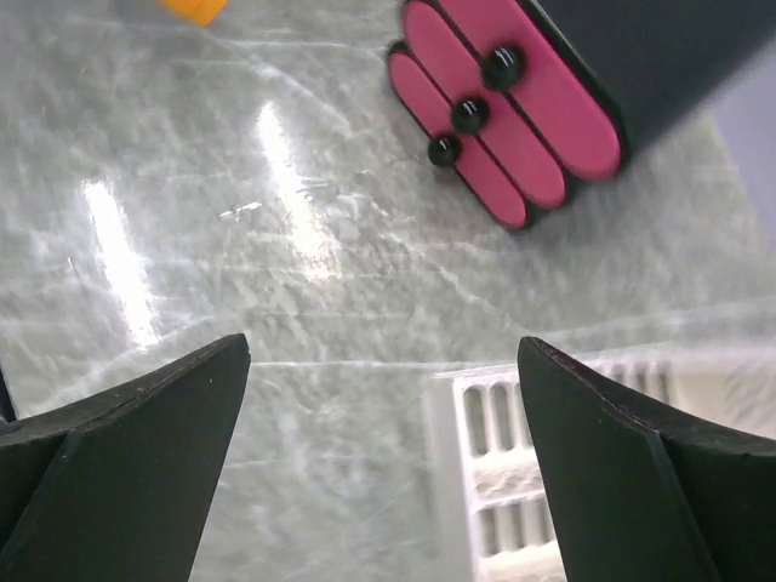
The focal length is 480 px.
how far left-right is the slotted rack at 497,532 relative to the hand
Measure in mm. 89 mm right
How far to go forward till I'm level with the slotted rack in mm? 16 mm
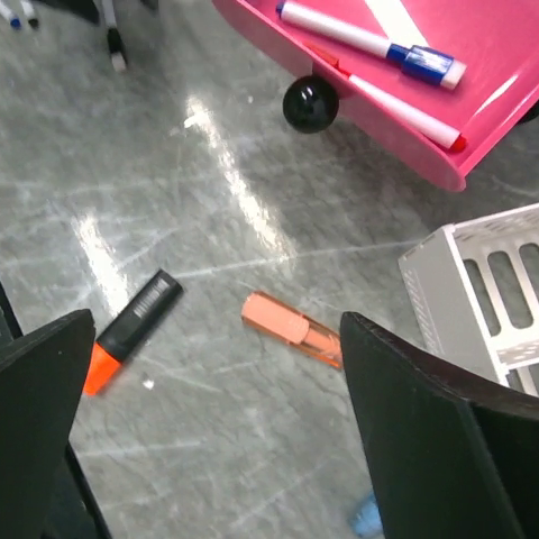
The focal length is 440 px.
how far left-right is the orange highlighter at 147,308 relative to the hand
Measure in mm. 57 mm left
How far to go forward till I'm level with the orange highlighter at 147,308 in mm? 106 mm
